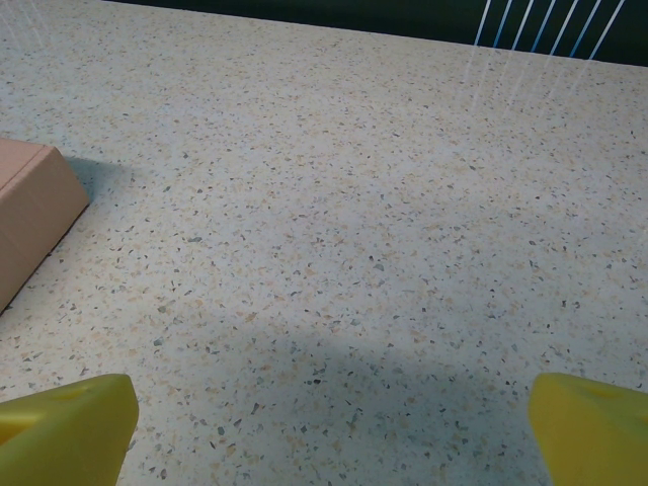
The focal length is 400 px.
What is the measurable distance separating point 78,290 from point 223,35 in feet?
0.934

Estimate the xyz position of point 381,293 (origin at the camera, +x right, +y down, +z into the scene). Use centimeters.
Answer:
(2.8, 2.3, 20.1)

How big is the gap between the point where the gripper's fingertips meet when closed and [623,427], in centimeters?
5.6

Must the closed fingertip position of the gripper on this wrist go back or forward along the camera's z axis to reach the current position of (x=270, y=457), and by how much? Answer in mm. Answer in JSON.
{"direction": "forward", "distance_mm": 60}

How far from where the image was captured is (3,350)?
17.6 cm

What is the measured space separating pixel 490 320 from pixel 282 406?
107mm

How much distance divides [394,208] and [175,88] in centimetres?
20.4

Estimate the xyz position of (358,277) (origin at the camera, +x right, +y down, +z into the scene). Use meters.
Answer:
(0.017, 0.016, 0.206)

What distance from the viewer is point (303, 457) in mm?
153

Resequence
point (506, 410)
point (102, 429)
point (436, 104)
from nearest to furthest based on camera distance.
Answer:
1. point (102, 429)
2. point (506, 410)
3. point (436, 104)

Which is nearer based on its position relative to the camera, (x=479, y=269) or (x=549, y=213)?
(x=479, y=269)

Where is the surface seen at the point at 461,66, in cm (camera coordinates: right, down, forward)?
(12.1, -16.1, 35.0)

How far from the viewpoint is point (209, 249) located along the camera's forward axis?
21.4 cm

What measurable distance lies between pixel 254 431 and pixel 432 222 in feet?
0.483

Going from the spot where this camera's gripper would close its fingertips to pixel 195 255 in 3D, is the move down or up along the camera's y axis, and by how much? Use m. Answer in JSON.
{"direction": "up", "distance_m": 0.030}

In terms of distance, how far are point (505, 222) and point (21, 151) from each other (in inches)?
10.38

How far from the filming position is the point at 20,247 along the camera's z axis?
7.47 inches

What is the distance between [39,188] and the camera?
7.66 inches

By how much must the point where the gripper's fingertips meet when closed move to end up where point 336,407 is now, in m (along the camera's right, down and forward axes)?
(0.003, 0.032, 0.072)

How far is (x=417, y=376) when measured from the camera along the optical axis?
0.175m

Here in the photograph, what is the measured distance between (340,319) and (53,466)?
5.29 inches

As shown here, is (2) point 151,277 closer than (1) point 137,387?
No

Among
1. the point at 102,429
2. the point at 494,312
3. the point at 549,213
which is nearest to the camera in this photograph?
the point at 102,429

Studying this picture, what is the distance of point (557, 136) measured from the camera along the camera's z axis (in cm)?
29.0

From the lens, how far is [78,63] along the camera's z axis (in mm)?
334

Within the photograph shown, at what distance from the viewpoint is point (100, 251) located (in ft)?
0.695

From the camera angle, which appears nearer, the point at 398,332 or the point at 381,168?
the point at 398,332
